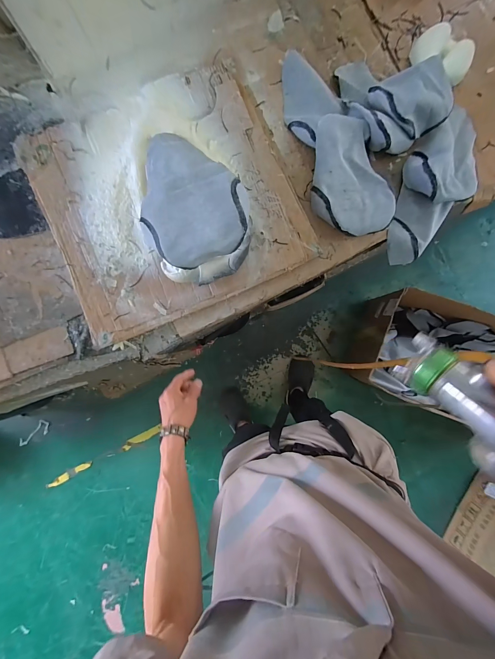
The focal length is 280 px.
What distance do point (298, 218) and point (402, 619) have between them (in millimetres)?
677

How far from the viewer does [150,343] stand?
72.4 cm

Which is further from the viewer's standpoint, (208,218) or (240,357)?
(240,357)

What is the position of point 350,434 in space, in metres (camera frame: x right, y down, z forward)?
(0.187, 0.191, 0.504)

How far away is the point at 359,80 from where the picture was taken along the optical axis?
2.494ft

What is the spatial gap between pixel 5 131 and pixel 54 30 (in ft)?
0.85

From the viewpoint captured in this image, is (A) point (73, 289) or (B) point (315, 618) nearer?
(B) point (315, 618)

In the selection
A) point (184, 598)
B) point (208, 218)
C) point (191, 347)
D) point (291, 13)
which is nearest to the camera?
point (184, 598)

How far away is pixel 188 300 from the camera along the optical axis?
0.69 m

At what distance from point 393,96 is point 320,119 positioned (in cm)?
18.8

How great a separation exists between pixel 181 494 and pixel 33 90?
1.01 meters

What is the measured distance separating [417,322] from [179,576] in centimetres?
138.4

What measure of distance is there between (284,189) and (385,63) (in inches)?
20.25

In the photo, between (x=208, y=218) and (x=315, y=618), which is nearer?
(x=315, y=618)

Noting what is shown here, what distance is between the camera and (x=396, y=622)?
19.9 cm

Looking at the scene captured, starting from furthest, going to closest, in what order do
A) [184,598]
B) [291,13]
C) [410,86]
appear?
1. [291,13]
2. [410,86]
3. [184,598]

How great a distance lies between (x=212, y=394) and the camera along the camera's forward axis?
1413 mm

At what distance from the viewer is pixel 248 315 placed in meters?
1.29

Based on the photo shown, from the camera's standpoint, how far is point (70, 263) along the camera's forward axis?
68.8 cm

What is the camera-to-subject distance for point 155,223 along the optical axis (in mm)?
527

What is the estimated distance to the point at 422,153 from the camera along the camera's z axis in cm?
72.0

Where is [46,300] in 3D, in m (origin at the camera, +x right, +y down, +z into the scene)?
(-0.498, -0.072, 0.689)

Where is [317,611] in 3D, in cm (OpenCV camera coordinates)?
(5.4, 21.9, 21.5)
